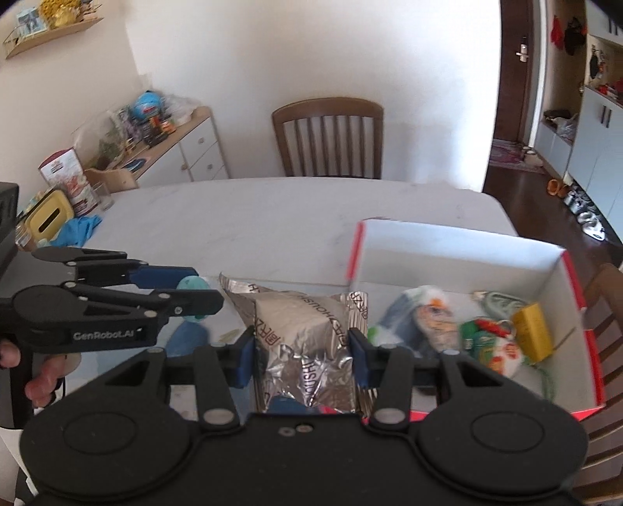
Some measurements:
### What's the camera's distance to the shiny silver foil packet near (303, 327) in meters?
0.130 m or so.

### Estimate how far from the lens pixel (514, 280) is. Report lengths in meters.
About 0.331 m.

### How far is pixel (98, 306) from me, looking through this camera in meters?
Its depth is about 0.115 m.

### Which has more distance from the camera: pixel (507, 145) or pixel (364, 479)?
It would be pixel (507, 145).

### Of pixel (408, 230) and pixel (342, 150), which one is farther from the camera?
That's pixel (342, 150).

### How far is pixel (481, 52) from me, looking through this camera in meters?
Looks like 0.755 m.

